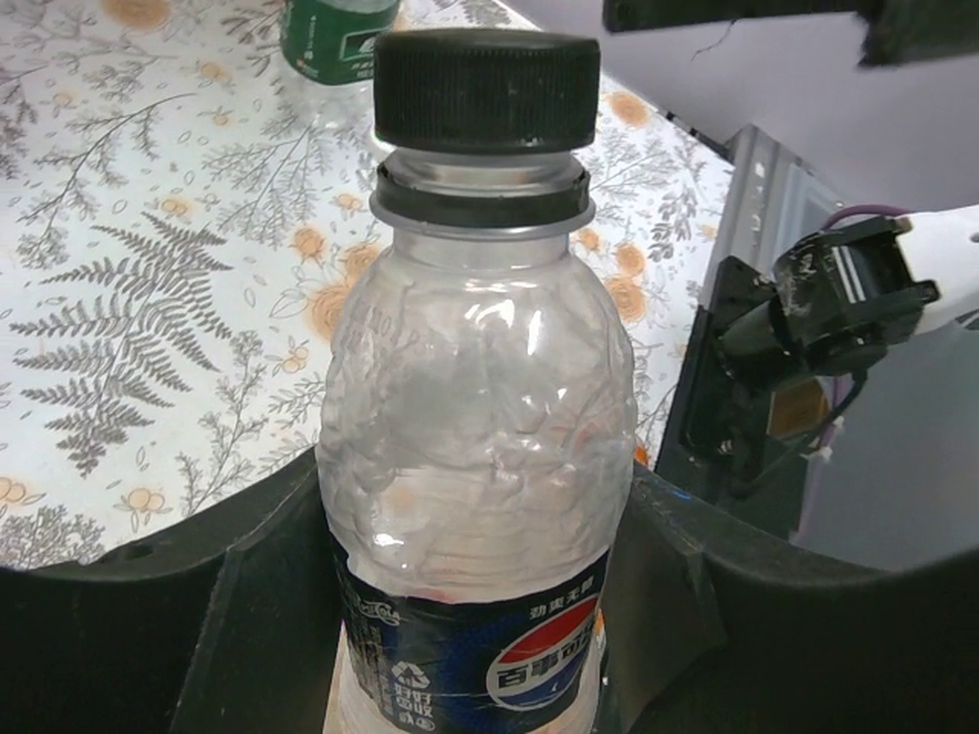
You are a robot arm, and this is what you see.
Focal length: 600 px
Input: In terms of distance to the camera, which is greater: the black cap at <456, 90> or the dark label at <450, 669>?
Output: The dark label is the farther one.
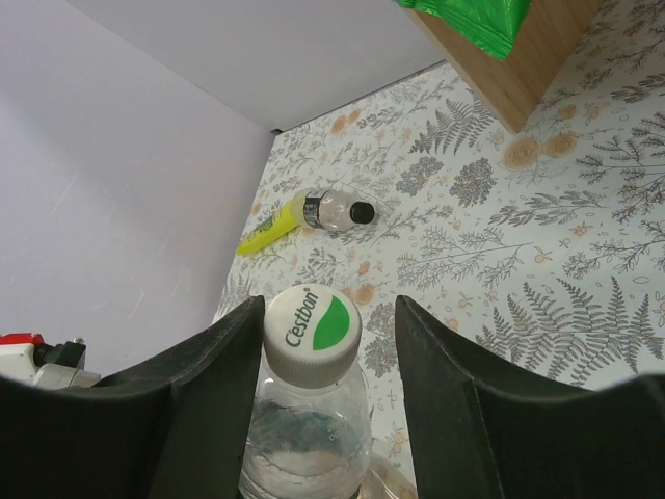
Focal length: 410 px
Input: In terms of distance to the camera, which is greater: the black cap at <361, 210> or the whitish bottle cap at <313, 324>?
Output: The black cap is the farther one.
